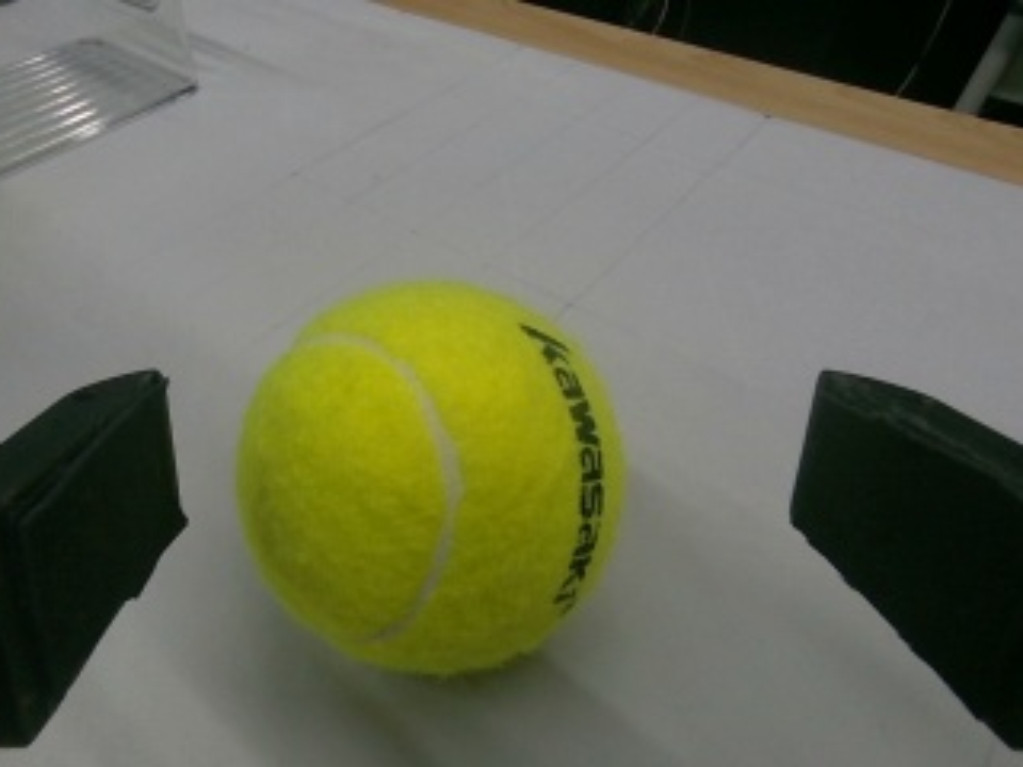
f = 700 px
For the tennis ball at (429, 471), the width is 2.3 inches.
